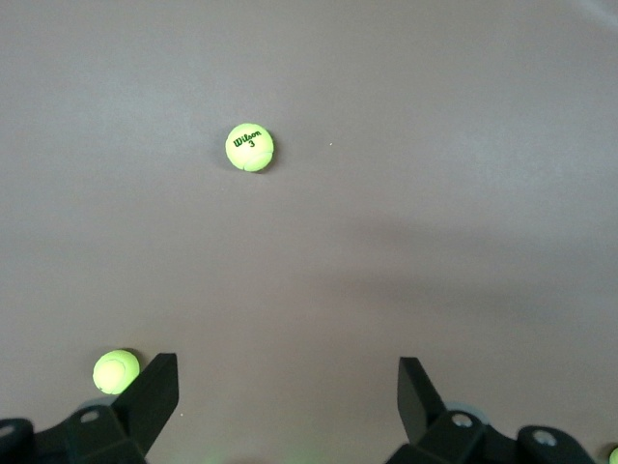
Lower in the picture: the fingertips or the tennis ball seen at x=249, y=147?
the fingertips

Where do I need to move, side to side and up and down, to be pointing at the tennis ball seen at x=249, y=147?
7.7 cm to the left / 15.4 cm up

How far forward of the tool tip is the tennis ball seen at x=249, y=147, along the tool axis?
37.0 cm

